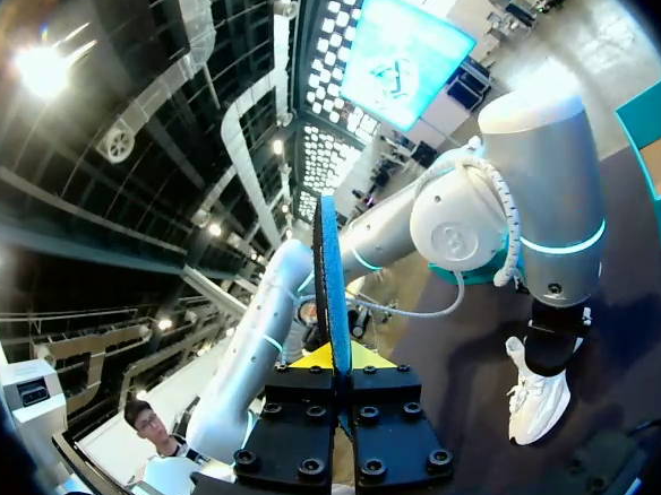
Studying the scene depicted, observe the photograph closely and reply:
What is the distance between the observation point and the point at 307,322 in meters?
3.179

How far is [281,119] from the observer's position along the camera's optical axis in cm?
650.6

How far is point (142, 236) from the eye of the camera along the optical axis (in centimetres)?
436.3

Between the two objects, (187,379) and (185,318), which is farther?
(185,318)

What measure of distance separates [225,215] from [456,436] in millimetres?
7443

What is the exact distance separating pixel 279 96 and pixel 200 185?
10.761 feet

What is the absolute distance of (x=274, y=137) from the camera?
6.966m

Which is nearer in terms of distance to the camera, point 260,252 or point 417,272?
point 417,272

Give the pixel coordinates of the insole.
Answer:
[329,271]

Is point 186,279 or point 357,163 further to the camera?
point 357,163

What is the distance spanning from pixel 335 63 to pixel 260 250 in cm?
652.4

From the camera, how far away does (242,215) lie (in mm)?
7746

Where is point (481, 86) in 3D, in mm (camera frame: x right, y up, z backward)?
(3298, 3685, -3620)

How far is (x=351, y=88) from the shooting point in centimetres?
153.2

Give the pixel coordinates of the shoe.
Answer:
(538, 393)

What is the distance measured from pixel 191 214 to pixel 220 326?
3.929 m

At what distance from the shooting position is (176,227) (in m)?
5.579

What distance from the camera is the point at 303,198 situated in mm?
7957

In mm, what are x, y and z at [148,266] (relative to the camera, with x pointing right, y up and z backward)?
(-4466, -408, -4590)
